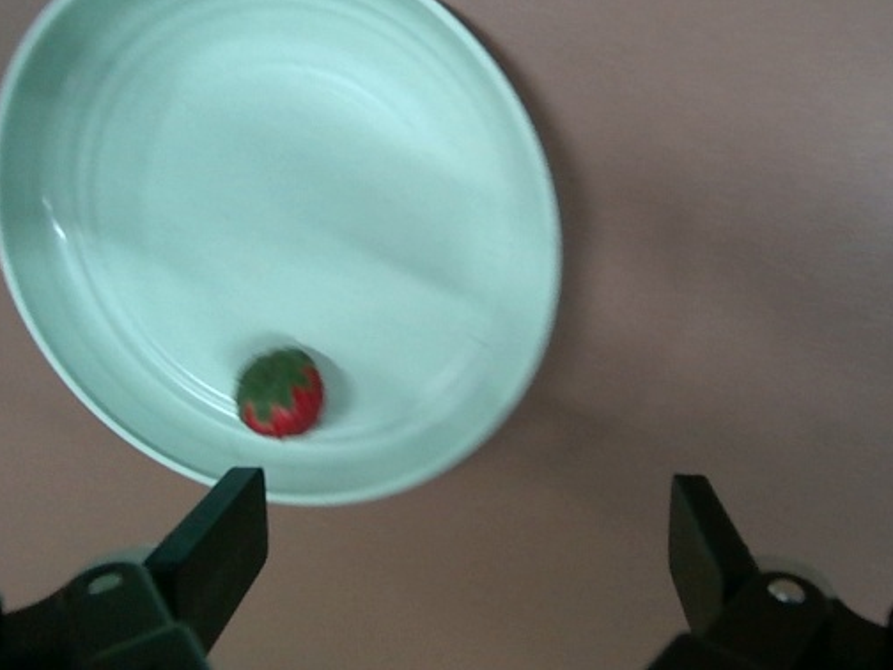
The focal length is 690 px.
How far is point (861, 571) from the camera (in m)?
0.266
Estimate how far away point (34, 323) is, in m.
0.246
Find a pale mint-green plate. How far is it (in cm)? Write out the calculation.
Position in the image: (472, 123)
Opposite edges: (20, 46), (529, 385)
Size in the image = sqrt((529 - 20)**2 + (385 - 46)**2) = 612 px
Physical size ~ 19.8 cm
Distance from the camera = focal length * physical size / size in the image = 690 * 19.8 / 612 = 22.3 cm
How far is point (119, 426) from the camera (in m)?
0.254
